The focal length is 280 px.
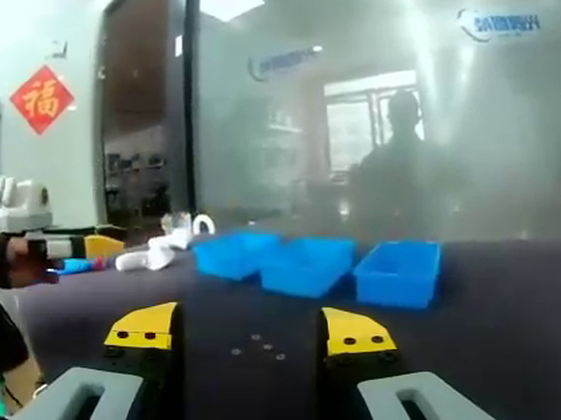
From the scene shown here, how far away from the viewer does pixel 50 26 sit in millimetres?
1063

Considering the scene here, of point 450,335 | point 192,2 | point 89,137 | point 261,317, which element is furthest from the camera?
point 89,137

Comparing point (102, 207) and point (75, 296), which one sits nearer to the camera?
point (75, 296)

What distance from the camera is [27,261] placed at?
0.239 meters

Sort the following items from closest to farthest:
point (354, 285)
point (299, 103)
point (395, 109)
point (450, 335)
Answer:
point (450, 335)
point (354, 285)
point (395, 109)
point (299, 103)

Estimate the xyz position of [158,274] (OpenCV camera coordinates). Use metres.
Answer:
(-0.246, 0.139, 0.537)

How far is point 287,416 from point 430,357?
154 mm

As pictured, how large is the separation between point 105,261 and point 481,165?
2.907 ft

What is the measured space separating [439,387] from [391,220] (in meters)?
0.676

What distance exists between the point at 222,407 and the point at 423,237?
604 mm

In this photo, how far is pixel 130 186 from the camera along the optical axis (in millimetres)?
1432

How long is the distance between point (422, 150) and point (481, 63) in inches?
10.75

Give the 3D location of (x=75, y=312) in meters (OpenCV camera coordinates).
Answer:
(-0.306, 0.170, 0.333)

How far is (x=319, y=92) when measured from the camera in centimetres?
71.9

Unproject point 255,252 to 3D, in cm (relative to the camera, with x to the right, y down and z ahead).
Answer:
(-4.8, 8.2, 54.7)

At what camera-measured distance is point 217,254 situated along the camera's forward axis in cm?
52.4

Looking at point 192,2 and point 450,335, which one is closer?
point 450,335

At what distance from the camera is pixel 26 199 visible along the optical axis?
0.778 ft

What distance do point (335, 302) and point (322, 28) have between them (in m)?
0.698

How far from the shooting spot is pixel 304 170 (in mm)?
787

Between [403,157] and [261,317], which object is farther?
[403,157]

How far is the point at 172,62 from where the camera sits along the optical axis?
3.094 ft

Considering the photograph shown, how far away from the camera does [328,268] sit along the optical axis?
1.378ft
